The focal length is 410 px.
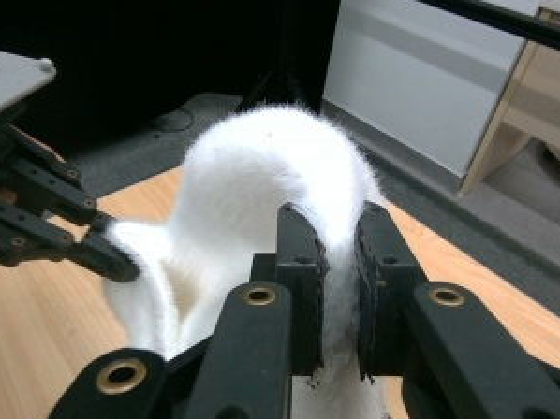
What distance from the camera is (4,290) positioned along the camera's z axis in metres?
0.426

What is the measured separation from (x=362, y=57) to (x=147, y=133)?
0.937 metres

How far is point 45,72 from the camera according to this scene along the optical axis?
0.213 m

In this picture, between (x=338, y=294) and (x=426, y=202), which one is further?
(x=426, y=202)

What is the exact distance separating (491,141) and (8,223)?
1.445 m

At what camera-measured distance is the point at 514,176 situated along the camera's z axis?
159.9 cm

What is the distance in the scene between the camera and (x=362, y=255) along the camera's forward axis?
3.46 inches

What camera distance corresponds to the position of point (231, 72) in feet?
5.641

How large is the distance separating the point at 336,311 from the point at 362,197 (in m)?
0.039

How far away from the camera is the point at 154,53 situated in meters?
1.446

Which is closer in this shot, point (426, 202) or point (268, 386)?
point (268, 386)

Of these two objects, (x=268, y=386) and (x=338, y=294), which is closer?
(x=268, y=386)

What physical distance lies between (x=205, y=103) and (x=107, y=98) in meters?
0.566

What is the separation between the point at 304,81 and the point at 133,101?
0.633 m

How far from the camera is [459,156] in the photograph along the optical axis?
4.730 feet

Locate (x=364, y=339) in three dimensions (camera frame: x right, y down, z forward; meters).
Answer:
(0.018, 0.027, 0.084)

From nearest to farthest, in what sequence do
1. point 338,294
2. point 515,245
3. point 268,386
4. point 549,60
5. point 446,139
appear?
point 268,386
point 338,294
point 549,60
point 515,245
point 446,139

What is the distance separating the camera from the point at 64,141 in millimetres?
1432

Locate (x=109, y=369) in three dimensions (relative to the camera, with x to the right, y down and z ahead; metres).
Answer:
(-0.023, 0.022, 0.056)

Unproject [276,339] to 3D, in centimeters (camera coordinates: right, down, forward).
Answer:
(0.0, 1.9, 5.9)

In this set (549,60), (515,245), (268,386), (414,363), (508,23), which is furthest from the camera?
(515,245)

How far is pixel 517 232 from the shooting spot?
4.473 feet

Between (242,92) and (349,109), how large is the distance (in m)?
0.480
